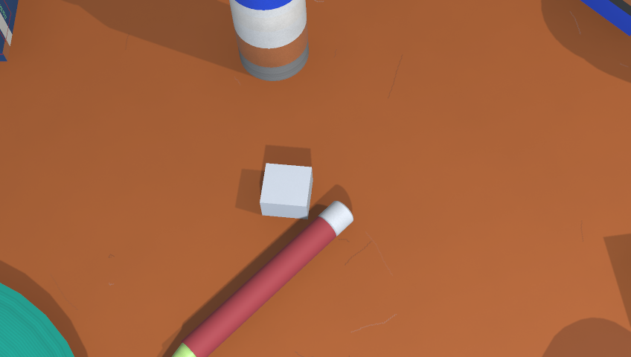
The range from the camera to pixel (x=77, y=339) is 496 mm.
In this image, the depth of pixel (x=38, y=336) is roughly 483 mm.
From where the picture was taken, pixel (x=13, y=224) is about 531 mm away.
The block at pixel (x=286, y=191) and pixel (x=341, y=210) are 33 mm apart.
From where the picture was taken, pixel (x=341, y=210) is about 510 mm away.
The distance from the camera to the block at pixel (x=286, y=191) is 516 mm.
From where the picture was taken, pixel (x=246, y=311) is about 487 mm away.
